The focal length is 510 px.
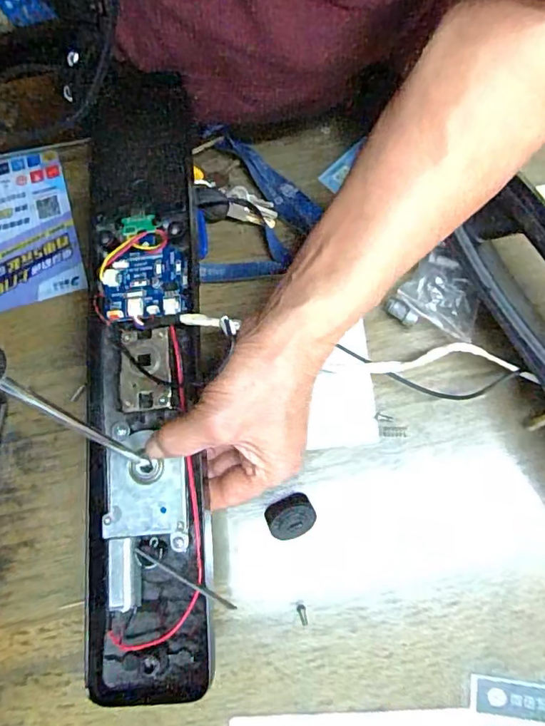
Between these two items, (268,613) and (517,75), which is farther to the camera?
(268,613)

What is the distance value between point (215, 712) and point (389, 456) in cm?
21.7

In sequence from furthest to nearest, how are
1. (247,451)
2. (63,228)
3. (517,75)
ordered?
1. (63,228)
2. (247,451)
3. (517,75)

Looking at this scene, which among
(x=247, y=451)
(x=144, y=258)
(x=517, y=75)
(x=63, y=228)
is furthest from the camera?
(x=63, y=228)

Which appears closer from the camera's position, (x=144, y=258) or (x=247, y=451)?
(x=247, y=451)

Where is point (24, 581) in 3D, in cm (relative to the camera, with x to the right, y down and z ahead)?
(-18.2, 16.0, 37.1)

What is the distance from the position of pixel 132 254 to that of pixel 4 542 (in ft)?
0.76

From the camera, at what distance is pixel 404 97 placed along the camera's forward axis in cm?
26.4

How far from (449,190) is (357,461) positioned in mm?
207

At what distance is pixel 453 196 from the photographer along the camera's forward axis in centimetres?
26.1

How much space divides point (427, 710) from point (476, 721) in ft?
0.11

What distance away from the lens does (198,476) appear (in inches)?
12.16

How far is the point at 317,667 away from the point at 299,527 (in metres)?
0.10

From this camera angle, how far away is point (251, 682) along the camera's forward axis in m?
0.35

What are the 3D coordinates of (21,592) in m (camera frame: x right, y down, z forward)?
(-0.183, 0.168, 0.369)

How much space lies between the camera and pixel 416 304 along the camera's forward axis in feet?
1.25

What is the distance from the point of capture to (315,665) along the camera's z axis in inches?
14.00

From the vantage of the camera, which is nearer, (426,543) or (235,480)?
(235,480)

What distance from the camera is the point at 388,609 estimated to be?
0.36 meters

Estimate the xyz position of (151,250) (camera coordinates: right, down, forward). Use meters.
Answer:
(-0.084, -0.078, 0.352)

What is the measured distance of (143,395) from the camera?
1.065ft

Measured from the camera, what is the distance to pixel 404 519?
1.236ft

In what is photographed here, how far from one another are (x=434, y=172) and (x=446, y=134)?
18 mm
